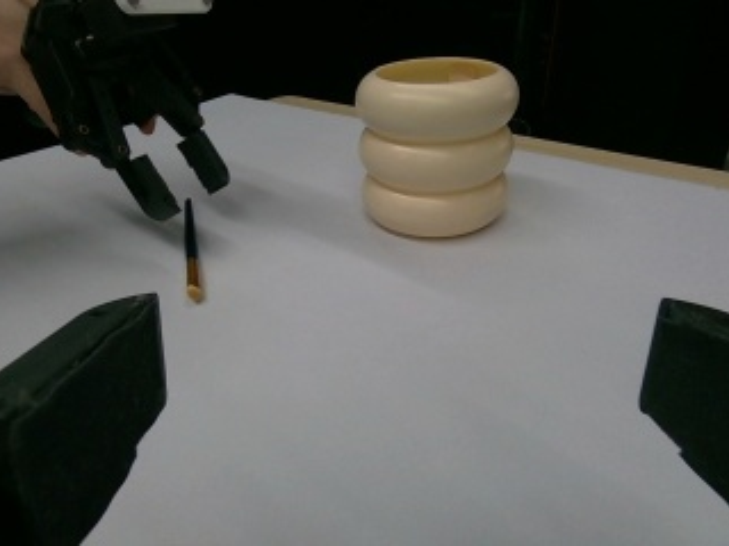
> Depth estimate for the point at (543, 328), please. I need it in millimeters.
Roughly 253 mm.
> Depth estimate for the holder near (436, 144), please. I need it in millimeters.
Roughly 294 mm.
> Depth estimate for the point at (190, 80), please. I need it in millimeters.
Roughly 331 mm.
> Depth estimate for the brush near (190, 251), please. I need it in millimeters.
Roughly 325 mm.
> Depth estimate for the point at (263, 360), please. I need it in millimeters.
Roughly 245 mm.
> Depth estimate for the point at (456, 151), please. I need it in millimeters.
Roughly 296 mm.
